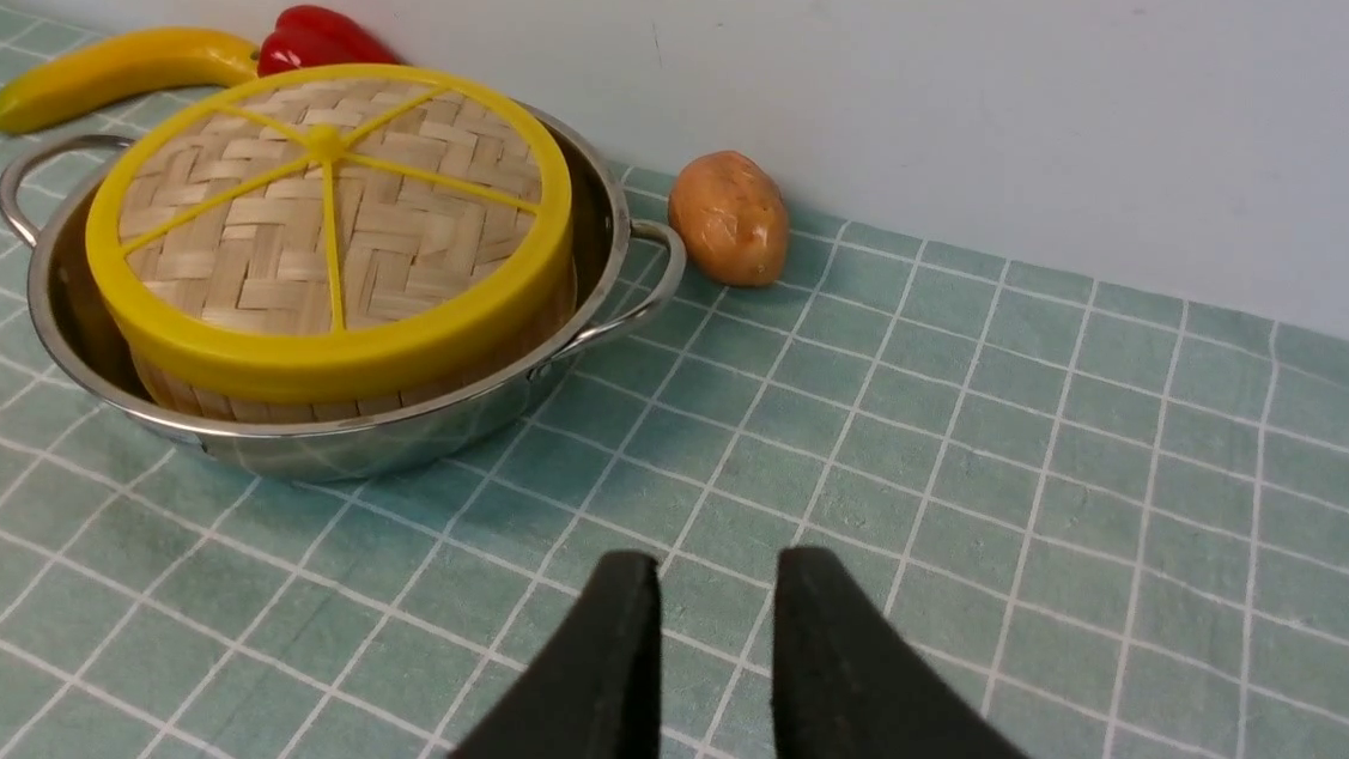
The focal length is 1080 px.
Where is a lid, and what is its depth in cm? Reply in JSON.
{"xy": [327, 230], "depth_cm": 49.0}
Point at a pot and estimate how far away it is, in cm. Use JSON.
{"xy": [369, 445], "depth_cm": 46.0}
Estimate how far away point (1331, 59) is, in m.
0.50
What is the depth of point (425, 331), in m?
0.47
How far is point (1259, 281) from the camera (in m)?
0.59
